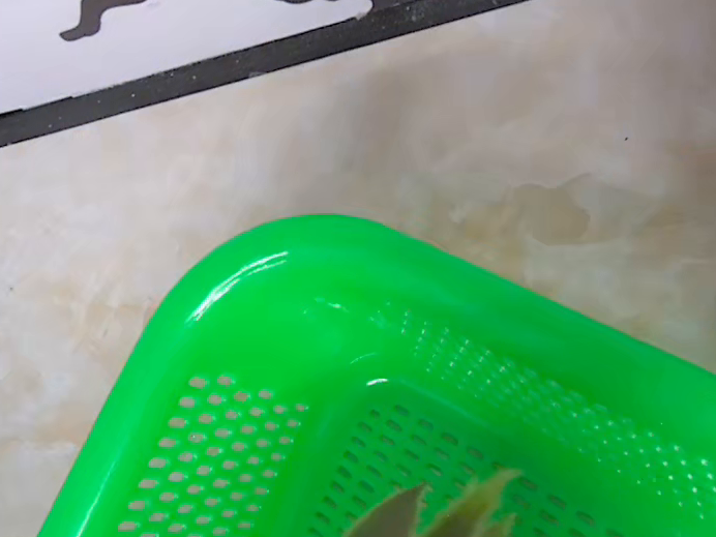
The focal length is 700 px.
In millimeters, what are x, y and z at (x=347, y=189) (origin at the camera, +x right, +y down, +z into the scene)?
(-5, -36, 339)

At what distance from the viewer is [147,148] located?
1.282 ft

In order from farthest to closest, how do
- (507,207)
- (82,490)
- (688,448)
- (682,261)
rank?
(507,207) > (682,261) > (82,490) > (688,448)

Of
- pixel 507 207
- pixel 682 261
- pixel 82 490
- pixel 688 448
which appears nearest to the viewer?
pixel 688 448

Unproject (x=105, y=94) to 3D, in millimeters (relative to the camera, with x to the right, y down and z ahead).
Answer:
(-156, -100, 435)

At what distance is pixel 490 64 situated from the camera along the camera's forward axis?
0.33m

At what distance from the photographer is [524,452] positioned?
0.28m

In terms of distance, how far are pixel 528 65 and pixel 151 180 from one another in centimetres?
20.7

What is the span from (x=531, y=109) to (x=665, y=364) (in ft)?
0.54

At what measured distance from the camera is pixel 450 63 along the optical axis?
1.105ft

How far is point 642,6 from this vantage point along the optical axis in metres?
0.31

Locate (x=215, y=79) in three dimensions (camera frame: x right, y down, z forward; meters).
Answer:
(-0.081, -0.102, 0.402)

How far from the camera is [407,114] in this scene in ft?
1.11

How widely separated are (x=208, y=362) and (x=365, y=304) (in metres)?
0.06

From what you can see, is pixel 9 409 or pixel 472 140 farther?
pixel 9 409

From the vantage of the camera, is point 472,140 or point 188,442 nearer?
point 188,442

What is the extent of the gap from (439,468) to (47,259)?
0.25 metres

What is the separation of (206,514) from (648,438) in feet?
0.55

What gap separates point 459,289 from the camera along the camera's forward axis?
205mm

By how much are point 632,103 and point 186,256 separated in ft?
0.74

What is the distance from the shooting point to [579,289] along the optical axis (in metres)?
0.28

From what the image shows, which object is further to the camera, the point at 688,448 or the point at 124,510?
the point at 124,510

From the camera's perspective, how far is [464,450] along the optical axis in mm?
284
